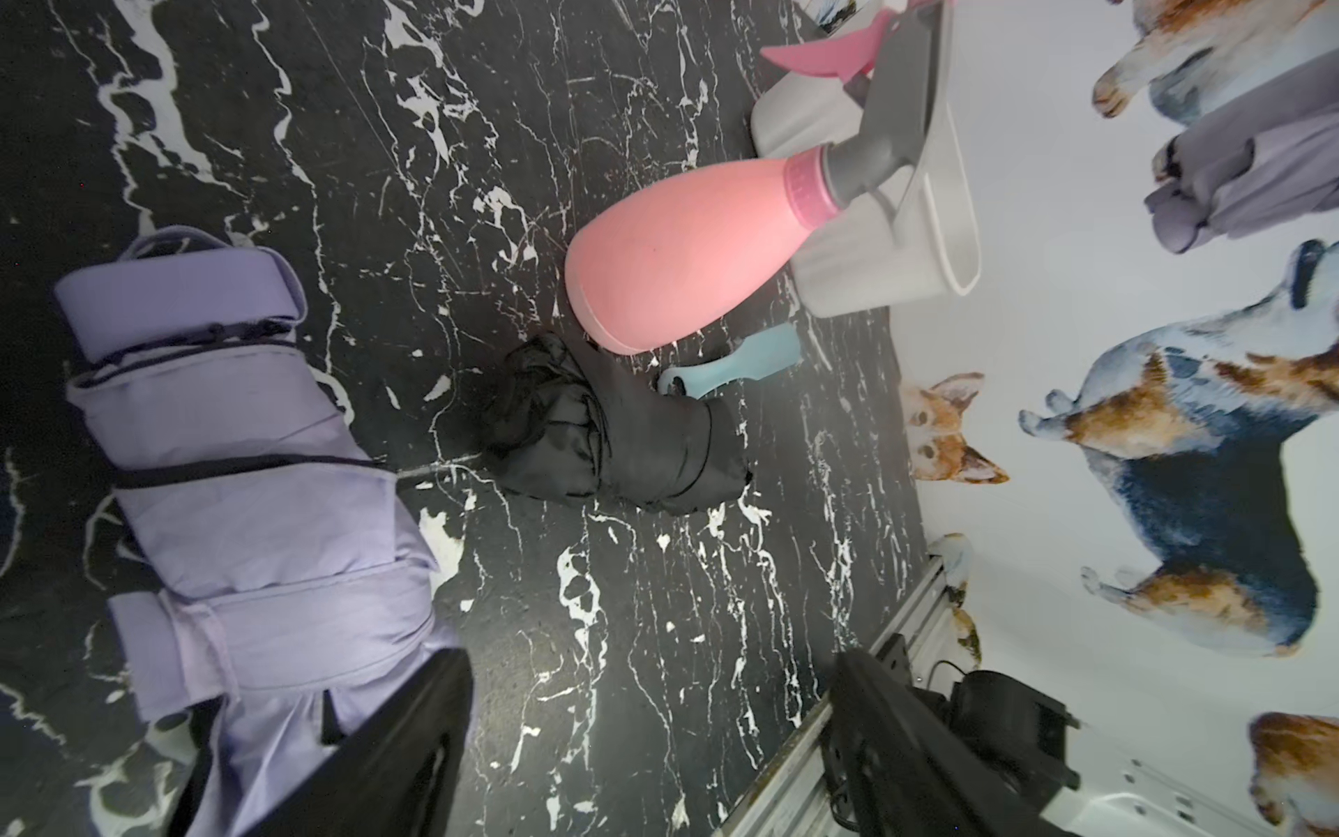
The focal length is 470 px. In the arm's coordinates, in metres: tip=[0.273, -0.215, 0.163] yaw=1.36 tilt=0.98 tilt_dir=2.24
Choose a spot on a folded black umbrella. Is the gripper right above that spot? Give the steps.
Folded black umbrella: at (623, 441)
Going straight down, the gripper lands at: (411, 595)
Offset right in the picture ≈ 0.065 m
Offset up in the picture ≈ 0.063 m
Picture right, in the arm's axes = (cos(yaw), sin(yaw)) = (cos(1.36), sin(1.36)) = (0.209, 0.978)
Picture up, in the arm's axes = (-sin(yaw), cos(yaw)) = (-0.978, 0.209)
Move = offset right × picture right + offset up × picture up = 0.065 × (0.209, 0.978) + 0.063 × (-0.978, 0.209) = (-0.048, 0.077) m
Target = tip + move = (0.273, -0.215) + (-0.048, 0.077) = (0.225, -0.138) m
Distance to move = √((-0.048)² + 0.077²) = 0.091 m
Lined up (within 0.02 m)? 0.091 ≥ 0.02, so no
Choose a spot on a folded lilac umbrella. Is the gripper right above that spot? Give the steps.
Folded lilac umbrella: at (246, 508)
Going straight down, the gripper lands at: (411, 595)
Offset right in the picture ≈ -0.062 m
Offset up in the picture ≈ 0.033 m
Picture right, in the arm's axes = (cos(yaw), sin(yaw)) = (cos(1.36), sin(1.36)) = (0.209, 0.978)
Picture up, in the arm's axes = (-sin(yaw), cos(yaw)) = (-0.978, 0.209)
Move = offset right × picture right + offset up × picture up = -0.062 × (0.209, 0.978) + 0.033 × (-0.978, 0.209) = (-0.045, -0.054) m
Target = tip + move = (0.273, -0.215) + (-0.045, -0.054) = (0.228, -0.269) m
Distance to move = √((-0.045)² + (-0.054)²) = 0.070 m
Lined up (within 0.02 m)? 0.070 ≥ 0.02, so no
